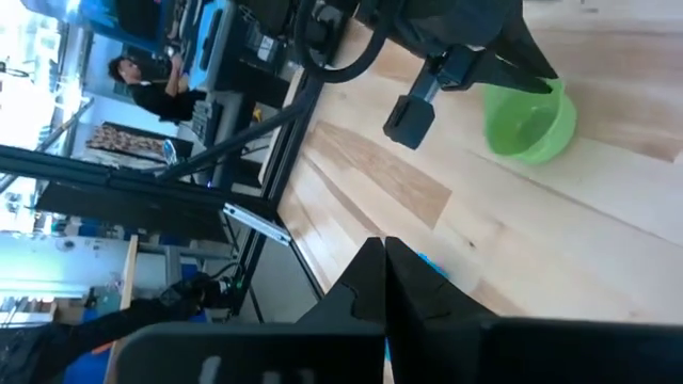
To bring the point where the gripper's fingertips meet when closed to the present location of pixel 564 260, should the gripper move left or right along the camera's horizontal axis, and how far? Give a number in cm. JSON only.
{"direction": "right", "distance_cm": 15.2}

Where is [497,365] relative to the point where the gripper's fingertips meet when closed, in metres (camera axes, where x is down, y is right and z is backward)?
(0.000, 0.006, 0.071)

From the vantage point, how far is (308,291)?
563 mm

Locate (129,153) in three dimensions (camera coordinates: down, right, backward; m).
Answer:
(-0.612, -3.166, -5.003)

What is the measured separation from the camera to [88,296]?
11.164 ft

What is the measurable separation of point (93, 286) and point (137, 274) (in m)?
0.886

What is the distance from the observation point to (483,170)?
0.332 m

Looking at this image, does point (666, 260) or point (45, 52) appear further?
point (45, 52)

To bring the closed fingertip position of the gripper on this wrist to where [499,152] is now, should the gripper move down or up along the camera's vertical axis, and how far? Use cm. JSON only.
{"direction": "up", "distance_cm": 5.4}

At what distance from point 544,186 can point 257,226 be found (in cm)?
52.5

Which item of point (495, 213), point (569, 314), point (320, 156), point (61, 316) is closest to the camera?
point (569, 314)

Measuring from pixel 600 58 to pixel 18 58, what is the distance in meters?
5.563

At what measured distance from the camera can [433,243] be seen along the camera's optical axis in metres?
0.366

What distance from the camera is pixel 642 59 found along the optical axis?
23.9 centimetres

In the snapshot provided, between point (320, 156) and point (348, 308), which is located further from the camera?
point (320, 156)

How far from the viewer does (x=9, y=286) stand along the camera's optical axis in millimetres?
3141

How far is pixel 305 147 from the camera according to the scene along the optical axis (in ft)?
2.249

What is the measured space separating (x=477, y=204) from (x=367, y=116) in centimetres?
24.5

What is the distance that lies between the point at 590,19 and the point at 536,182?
0.447 feet

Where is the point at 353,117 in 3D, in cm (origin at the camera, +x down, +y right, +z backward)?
(-12.3, 1.2, -55.3)

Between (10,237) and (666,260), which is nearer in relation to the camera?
(666,260)

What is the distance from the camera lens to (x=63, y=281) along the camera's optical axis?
3324mm

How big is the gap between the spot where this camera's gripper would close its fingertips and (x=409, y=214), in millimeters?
303

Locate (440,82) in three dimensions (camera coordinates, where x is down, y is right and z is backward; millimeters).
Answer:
(-79, 66, -243)

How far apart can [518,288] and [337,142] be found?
0.376m

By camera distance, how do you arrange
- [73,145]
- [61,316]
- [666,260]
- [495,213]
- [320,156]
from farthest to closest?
[73,145] > [61,316] > [320,156] > [495,213] > [666,260]

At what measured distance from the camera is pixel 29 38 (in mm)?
3907
